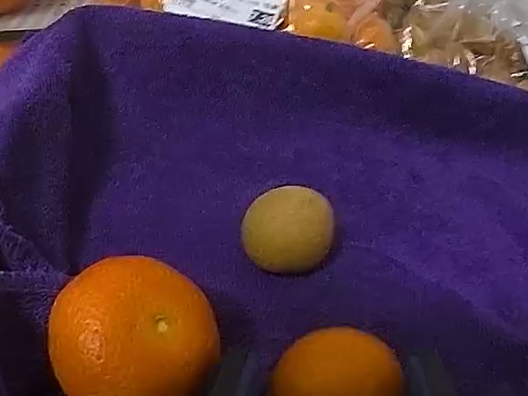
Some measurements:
Which has fewer pixel columns between it and the image's left edge: the bigger orange at [132, 339] or the yellow-green round fruit at [288, 227]?
The bigger orange
If the bigger orange at [132, 339] and the yellow-green round fruit at [288, 227] traded places, would the yellow-green round fruit at [288, 227] end up to the left or right of the bigger orange at [132, 339]?
Left
Assuming identical actual sizes, which would cover more pixels: the yellow-green round fruit at [288, 227] or the bigger orange at [132, 339]?
The bigger orange
